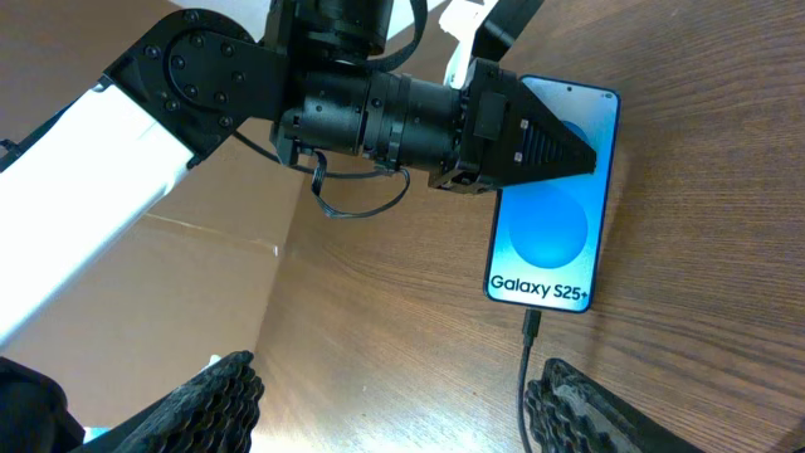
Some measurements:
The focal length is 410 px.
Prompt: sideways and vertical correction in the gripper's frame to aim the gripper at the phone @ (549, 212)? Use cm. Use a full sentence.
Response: In the gripper frame, pointing the fingers straight at the phone @ (549, 212) calls for a shift of 10.1 cm to the right and 3.6 cm down.

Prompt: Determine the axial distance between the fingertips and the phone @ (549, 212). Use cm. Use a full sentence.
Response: The along-axis distance from the fingertips to the phone @ (549, 212) works out to 18.5 cm.

